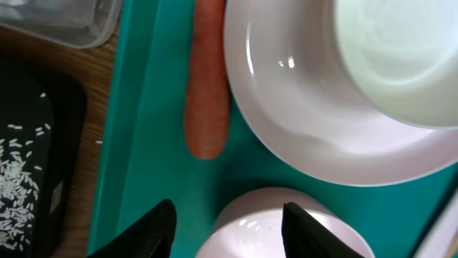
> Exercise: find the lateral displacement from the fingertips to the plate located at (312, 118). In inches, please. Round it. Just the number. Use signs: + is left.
-2
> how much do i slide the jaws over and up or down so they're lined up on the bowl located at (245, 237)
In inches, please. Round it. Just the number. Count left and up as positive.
(-1, -4)
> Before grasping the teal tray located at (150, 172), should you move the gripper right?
No
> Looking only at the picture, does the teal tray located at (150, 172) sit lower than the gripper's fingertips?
No
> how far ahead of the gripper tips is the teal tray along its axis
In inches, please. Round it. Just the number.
3
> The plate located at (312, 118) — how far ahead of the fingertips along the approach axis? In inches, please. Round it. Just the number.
3
